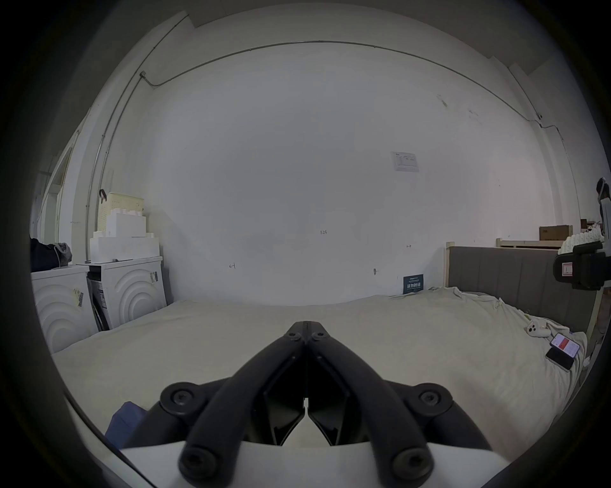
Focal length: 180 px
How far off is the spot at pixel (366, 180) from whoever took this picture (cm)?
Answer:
About 115.7 cm
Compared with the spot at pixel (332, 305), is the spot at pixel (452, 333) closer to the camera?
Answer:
Yes
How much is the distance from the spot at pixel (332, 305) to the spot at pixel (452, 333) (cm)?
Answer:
About 69.7 cm
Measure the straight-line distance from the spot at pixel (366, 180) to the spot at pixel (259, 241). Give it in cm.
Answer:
About 84.7 cm
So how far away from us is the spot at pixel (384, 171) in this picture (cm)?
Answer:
About 115.2 cm
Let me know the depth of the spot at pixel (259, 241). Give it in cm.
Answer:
About 118.3 cm
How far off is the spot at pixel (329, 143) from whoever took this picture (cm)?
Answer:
About 115.9 cm
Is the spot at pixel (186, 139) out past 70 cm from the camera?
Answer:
Yes
